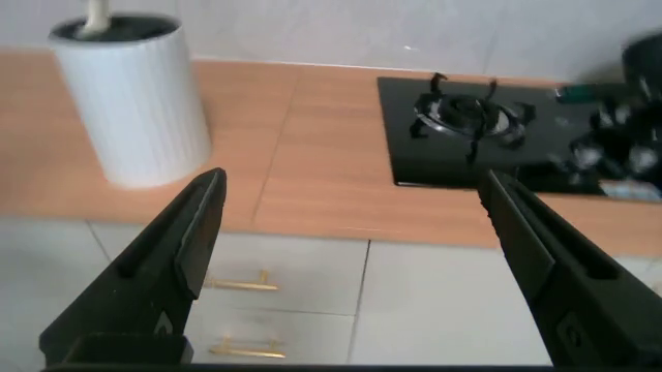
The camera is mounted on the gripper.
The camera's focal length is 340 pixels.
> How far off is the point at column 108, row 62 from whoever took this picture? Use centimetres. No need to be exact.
Approximately 37 centimetres
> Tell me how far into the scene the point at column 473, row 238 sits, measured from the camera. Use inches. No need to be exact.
Approximately 17 inches
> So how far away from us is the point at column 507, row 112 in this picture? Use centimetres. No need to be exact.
Approximately 67 centimetres
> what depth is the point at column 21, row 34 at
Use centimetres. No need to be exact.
Approximately 91 centimetres
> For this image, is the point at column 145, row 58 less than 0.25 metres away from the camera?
Nope
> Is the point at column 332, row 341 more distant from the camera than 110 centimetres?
Nope
